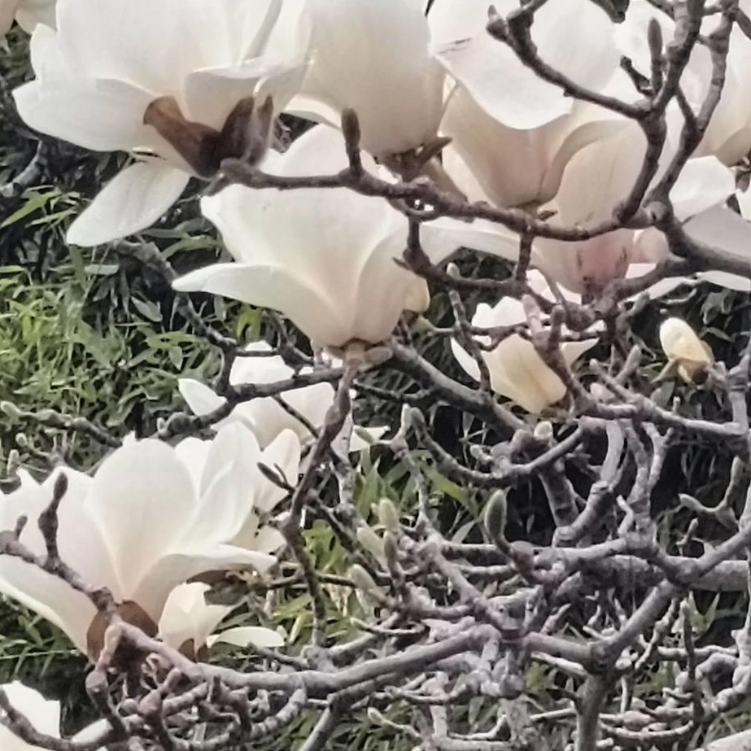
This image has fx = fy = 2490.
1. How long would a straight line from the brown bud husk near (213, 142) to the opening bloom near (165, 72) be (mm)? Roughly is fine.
~28 mm
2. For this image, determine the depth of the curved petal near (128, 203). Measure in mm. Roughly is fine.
I'd say 876 mm.
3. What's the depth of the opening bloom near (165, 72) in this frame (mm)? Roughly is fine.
827 mm, roughly.
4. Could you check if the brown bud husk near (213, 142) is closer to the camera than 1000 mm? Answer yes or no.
Yes
